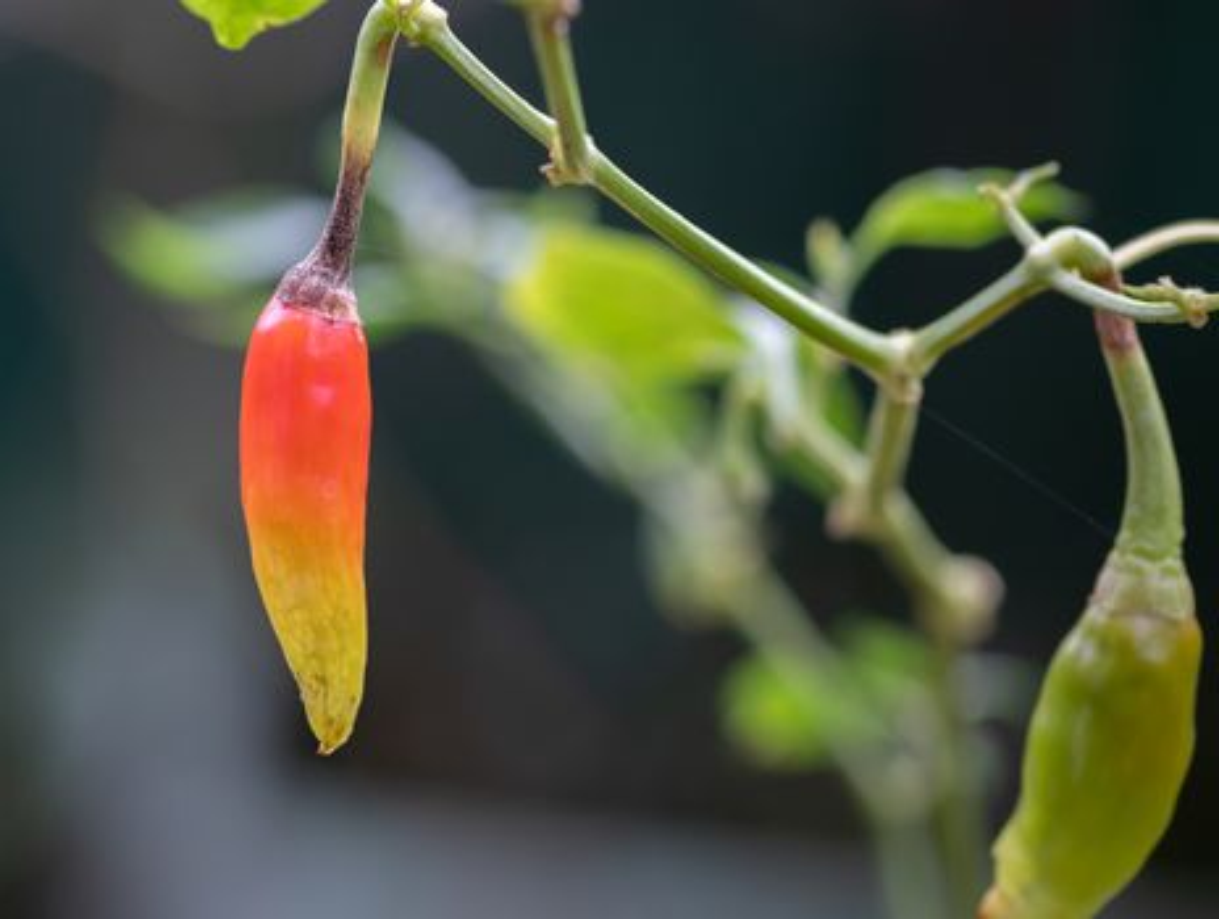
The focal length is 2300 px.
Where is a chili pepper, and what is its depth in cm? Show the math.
Position in the image: (311, 500)
Edges: (290, 300), (327, 752)
Apparent span = sqrt((327 - 290)**2 + (752 - 300)**2) = 454 px
True span ~ 2.9 cm
Depth = focal length * true span / apparent span = 2300 * 2.9 / 454 = 14.7 cm
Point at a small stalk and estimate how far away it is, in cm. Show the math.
Position in the image: (1141, 445)
Edges: (1115, 271), (1162, 557)
Apparent span = sqrt((1162 - 1115)**2 + (557 - 271)**2) = 290 px
True span ~ 1.9 cm
Depth = focal length * true span / apparent span = 2300 * 1.9 / 290 = 15.1 cm
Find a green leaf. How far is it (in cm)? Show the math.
Position in the image: (949, 213)
Edges: (855, 232), (1078, 195)
Apparent span = sqrt((1078 - 855)**2 + (232 - 195)**2) = 226 px
True span ~ 2.0 cm
Depth = focal length * true span / apparent span = 2300 * 2.0 / 226 = 20.4 cm
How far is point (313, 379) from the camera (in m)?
0.15
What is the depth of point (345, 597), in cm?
14.7
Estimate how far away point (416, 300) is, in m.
0.28
